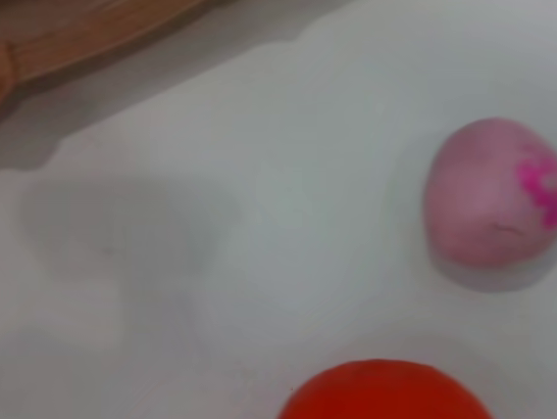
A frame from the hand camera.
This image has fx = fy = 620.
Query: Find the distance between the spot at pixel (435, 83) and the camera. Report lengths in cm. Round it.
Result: 33
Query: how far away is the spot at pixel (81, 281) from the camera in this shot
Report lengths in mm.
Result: 291
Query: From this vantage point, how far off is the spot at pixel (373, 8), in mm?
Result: 358
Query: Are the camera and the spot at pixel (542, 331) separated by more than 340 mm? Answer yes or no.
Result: no
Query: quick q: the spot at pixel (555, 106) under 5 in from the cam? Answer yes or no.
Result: no
